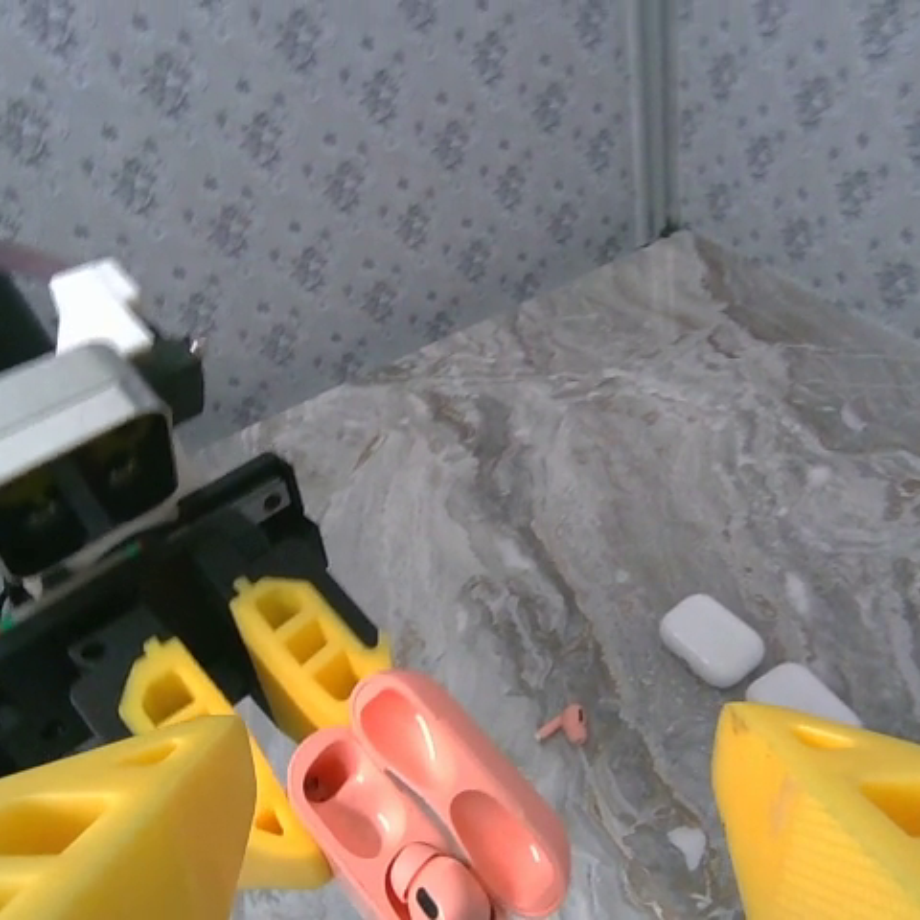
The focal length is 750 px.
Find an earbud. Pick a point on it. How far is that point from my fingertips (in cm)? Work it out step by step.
Where the fingertips would meet: at (483, 743), depth ~ 9.4 cm
Earbud: at (439, 890), depth ~ 14.3 cm
Ahead = object depth - fingertip depth = 14.3 - 9.4 = 4.9 cm
Right of the fingertips ~ -0.8 cm
Down from the fingertips ~ 4.7 cm
Total distance = sqrt(ahead**2 + right**2 + down**2) = sqrt(4.9**2 + (-0.8)**2 + 4.7**2) = 6.8 cm
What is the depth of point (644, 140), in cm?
82.7
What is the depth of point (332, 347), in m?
0.806
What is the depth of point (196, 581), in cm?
20.3
